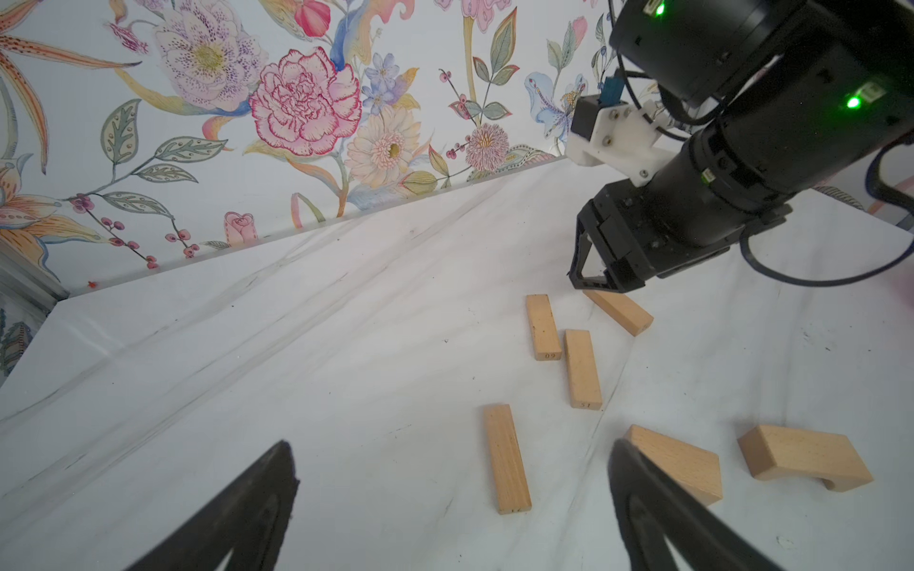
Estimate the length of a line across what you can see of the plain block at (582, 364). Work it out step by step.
Actual span: about 7.5 cm
Opposite edges: (579, 330), (587, 408)
Span in the image = sqrt((587 - 579)^2 + (408 - 330)^2) = 78 px
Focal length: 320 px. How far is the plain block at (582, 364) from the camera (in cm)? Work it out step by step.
Distance from the camera = focal length * actual span / span in the image = 320 * 7.5 / 78 = 30.8 cm
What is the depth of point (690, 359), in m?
0.324
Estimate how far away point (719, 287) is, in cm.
38.3
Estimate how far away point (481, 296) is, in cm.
40.3
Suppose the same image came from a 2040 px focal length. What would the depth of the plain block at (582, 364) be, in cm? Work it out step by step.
Distance from the camera = focal length * actual span / span in the image = 2040 * 7.5 / 78 = 196.2 cm
